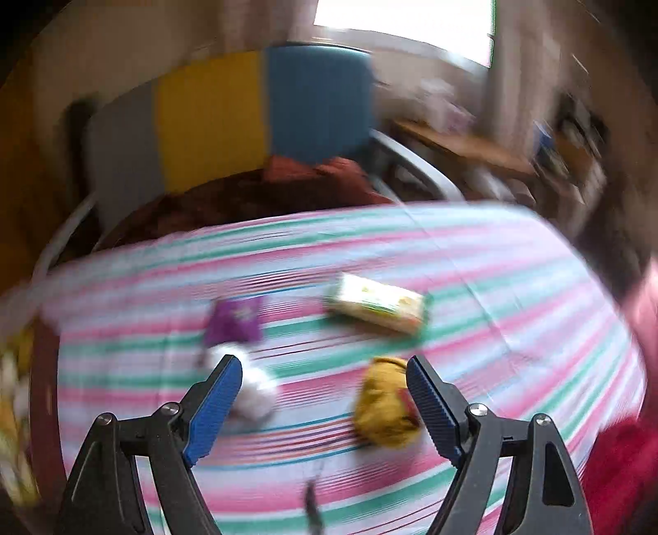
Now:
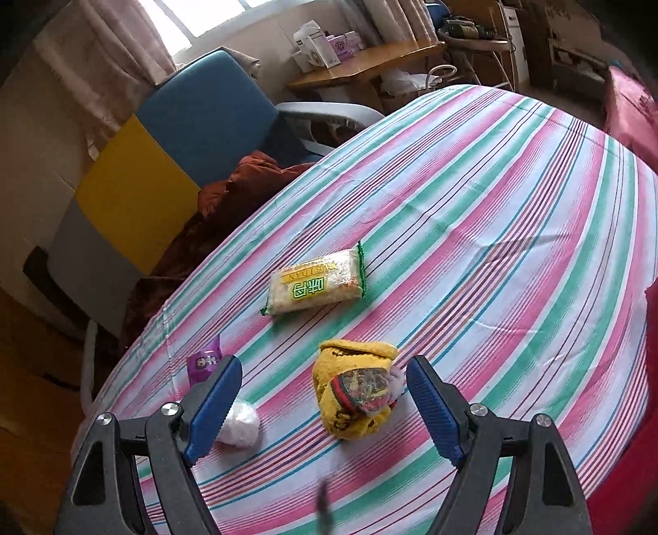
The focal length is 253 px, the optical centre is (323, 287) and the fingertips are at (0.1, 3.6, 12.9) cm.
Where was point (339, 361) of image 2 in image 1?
[401, 378]
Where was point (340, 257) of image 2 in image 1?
[414, 297]
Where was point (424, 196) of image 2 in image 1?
[481, 287]
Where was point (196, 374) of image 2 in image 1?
[224, 320]
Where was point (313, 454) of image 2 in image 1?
[323, 451]
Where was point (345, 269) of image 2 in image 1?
[414, 308]
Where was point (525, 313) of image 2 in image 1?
[520, 405]
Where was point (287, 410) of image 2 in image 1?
[312, 400]
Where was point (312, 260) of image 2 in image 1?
[389, 285]
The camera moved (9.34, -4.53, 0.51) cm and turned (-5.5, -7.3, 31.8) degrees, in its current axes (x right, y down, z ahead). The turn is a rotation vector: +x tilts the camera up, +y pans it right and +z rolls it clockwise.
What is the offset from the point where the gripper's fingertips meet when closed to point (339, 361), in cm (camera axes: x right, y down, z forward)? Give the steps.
Match in image 1: (401, 378)
Lens distortion: too large to triangulate
Depth ≈ 16.3 cm
Right of the camera ≈ 1.1 cm
Down from the camera ≈ 5.0 cm
Offset = (right, down, depth) - fingertips = (1.1, 5.0, 16.3) - (0.1, 3.6, 12.9) = (1.0, 1.4, 3.4) cm
Would the fingertips close on that exact spot? no
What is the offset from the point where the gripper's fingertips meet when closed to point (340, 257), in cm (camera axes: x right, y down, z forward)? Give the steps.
Match in image 1: (414, 297)
Lens distortion: small
Without the rotation = (414, 297) rotated by (5.5, 7.3, -31.8) degrees = (436, 212)
Disparity in x = 436 - 340 = 96 px
Pixels from centre = 436 - 323 = 113 px
Depth = (focal length × move right - pixels from centre × move ahead) / disparity = (253 × 9.34 - 113 × 0.51) / 96 = (2363.02 - 57.63) / 96 = 2305.39 / 96 = 24.0 cm
Right of the camera = (x - centre x) × depth / focal length = (340 - 323) × 24.0 / 253 = 1.6 cm
Down from the camera = (y - centre y) × depth / focal length = (257 - 287) × 24.0 / 253 = -2.8 cm
Offset = (right, down, depth) - fingertips = (1.6, -2.8, 24.0) - (0.1, 3.6, 12.9) = (1.5, -6.4, 11.1) cm
Would the fingertips close on that exact spot? no
